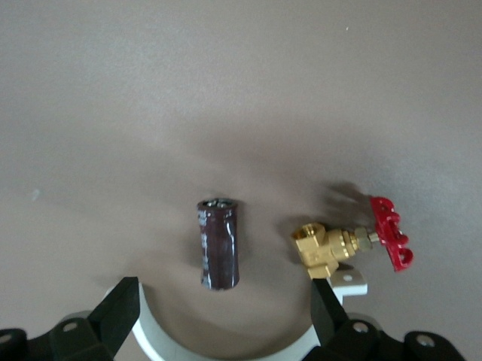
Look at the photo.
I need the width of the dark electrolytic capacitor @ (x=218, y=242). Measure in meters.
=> About 0.026 m, judging by the image.
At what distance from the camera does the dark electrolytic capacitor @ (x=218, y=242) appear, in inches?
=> Roughly 8.0 in.
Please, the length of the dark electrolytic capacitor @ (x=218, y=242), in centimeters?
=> Around 6.6 cm, longest side.
